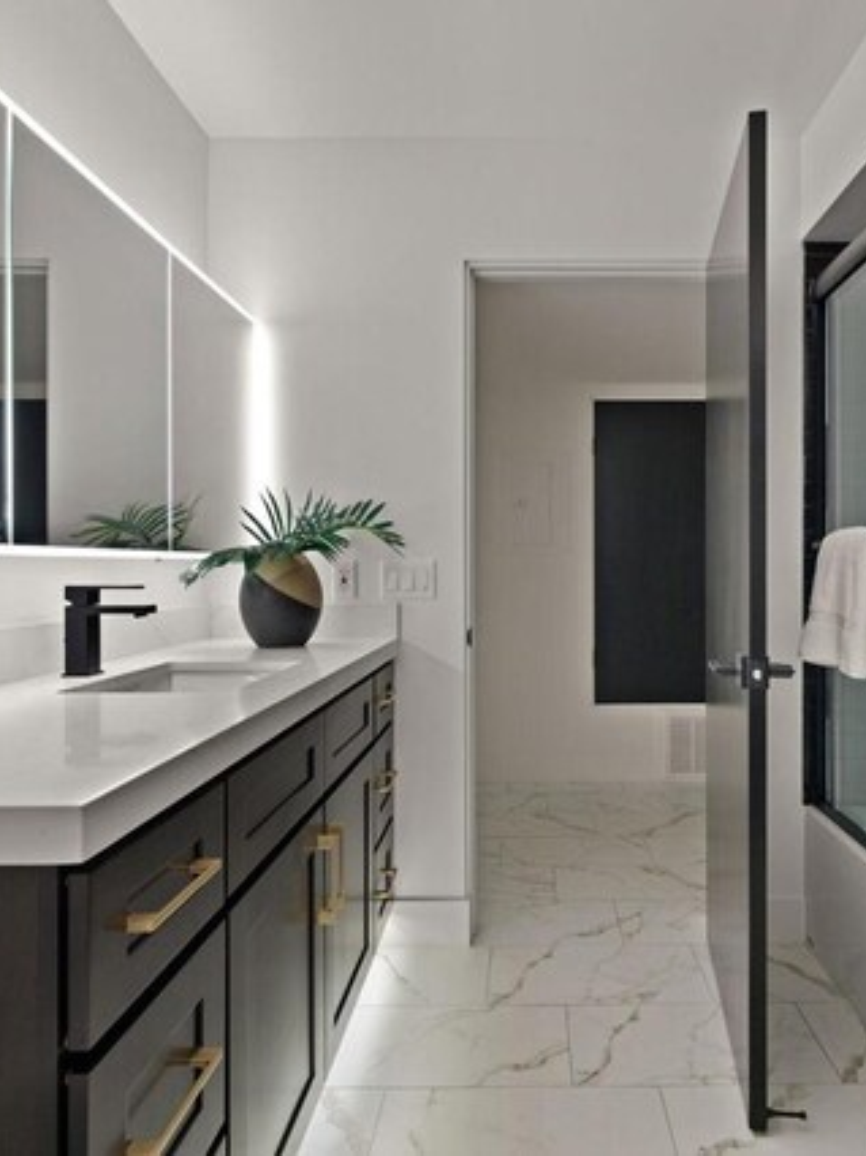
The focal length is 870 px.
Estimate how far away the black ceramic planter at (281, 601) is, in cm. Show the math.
Edges: (281, 554), (281, 649)
Real size ≈ 24.5 cm
Size in pixels = 649 - 554 = 95 px
Distance from the camera = focal length · real size / size in pixels = 870 · 24.5 / 95 = 224.4 cm
